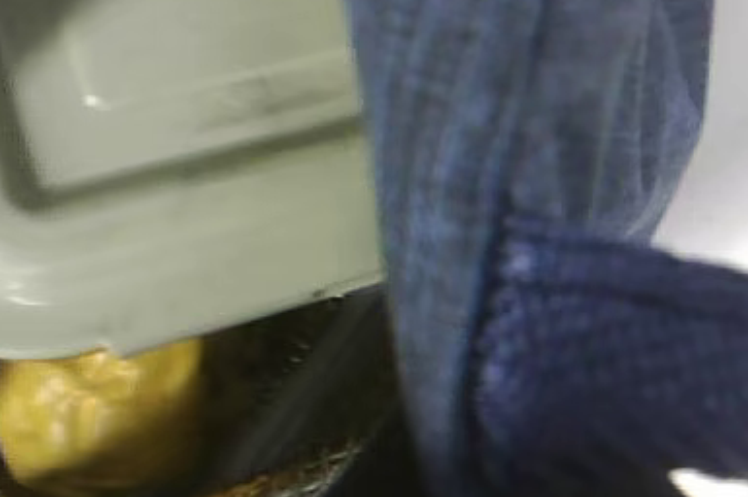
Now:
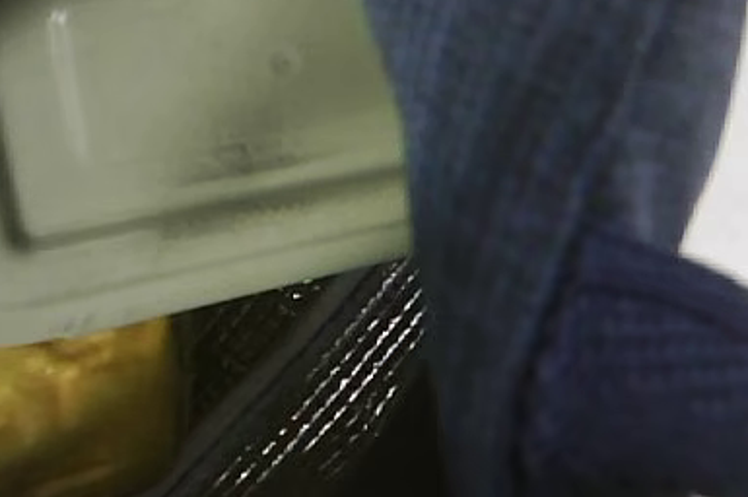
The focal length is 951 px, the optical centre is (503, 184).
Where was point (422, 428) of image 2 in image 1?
on the gripper
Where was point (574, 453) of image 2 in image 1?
on the gripper
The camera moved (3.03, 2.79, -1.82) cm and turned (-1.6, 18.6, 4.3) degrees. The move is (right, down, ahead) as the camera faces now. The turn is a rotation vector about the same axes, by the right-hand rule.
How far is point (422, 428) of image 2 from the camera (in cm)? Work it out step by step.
Match in image 1: it moves with the camera, so can't triangulate
Depth by eye ≈ 9.0 cm
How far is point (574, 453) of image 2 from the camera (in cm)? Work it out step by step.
Match in image 1: it moves with the camera, so can't triangulate
Depth by eye ≈ 8.5 cm
